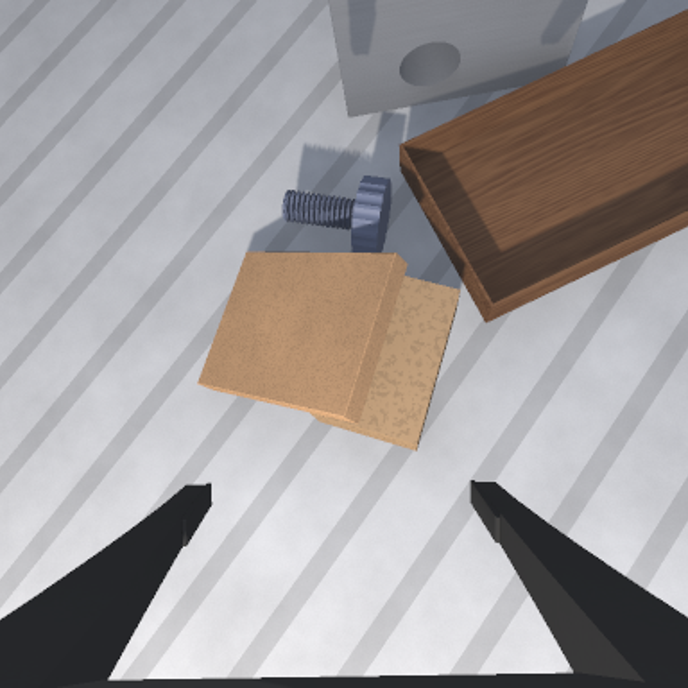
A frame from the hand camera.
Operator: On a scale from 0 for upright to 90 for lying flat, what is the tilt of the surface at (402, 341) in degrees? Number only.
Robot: 90
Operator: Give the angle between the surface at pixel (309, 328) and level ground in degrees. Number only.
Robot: 30
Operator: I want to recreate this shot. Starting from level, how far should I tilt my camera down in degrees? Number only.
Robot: 74
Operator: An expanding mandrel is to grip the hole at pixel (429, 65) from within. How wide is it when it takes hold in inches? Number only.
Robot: 1.5
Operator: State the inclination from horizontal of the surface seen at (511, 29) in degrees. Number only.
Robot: 90
